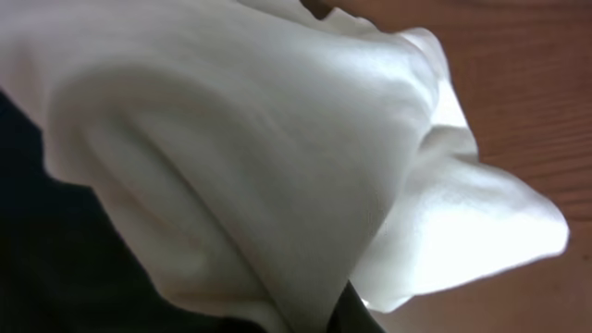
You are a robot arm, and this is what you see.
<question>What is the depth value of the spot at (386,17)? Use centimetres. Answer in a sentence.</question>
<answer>The distance from the camera to the spot at (386,17) comes out to 25.1 centimetres.</answer>
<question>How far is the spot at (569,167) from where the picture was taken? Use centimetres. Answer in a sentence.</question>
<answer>From the viewpoint of this photo, the spot at (569,167) is 26.8 centimetres away.</answer>
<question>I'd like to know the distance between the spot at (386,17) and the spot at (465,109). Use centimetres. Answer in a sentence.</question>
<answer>The actual distance between the spot at (386,17) and the spot at (465,109) is close to 10.4 centimetres.</answer>
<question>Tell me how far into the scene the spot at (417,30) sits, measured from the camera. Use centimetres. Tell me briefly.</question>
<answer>The spot at (417,30) sits 25.0 centimetres from the camera.</answer>
